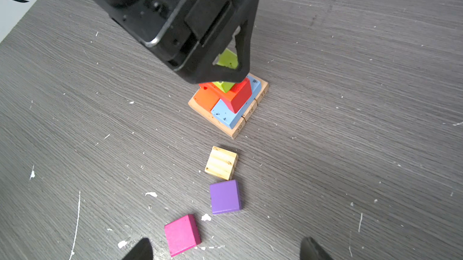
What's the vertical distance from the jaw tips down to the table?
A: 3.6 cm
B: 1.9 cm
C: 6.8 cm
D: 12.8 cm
D
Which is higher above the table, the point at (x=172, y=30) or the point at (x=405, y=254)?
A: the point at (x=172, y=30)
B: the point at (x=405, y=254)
A
